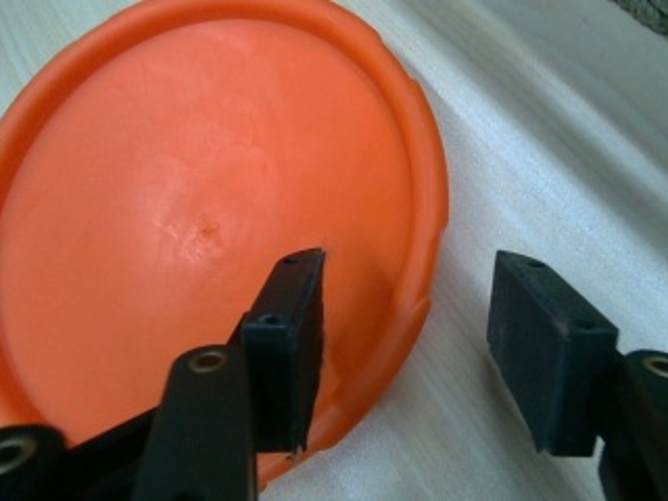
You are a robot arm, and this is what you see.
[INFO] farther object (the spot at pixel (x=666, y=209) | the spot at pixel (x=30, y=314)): spot at pixel (x=30, y=314)
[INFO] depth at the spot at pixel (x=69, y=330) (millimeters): 142
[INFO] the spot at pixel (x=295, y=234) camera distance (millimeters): 134
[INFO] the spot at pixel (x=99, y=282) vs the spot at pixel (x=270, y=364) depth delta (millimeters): 75
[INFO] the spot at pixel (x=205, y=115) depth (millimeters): 148
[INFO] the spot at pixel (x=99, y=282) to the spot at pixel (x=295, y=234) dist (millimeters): 64
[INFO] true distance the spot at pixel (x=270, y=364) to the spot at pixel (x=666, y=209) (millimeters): 107
